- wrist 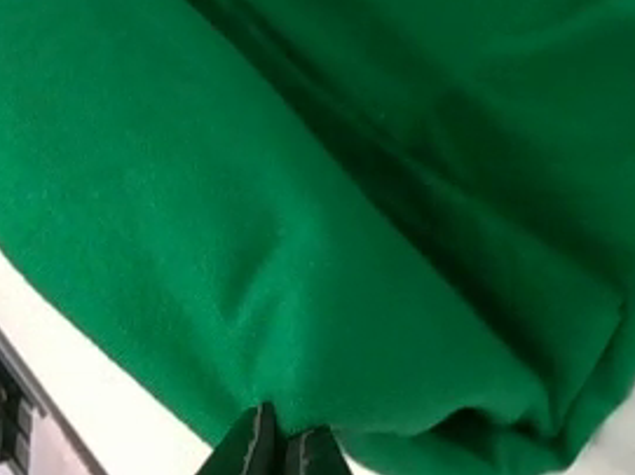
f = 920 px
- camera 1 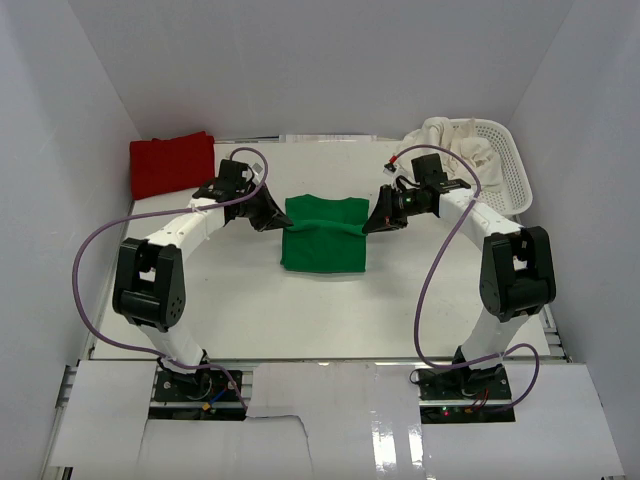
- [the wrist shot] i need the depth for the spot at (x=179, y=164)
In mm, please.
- 167 mm
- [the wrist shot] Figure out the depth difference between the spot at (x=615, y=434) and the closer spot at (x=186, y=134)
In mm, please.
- 69 mm
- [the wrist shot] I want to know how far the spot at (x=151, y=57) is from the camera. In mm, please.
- 182 mm
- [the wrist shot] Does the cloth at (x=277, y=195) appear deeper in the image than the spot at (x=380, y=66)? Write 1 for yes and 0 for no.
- 0
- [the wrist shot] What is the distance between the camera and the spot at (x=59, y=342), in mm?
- 484 mm
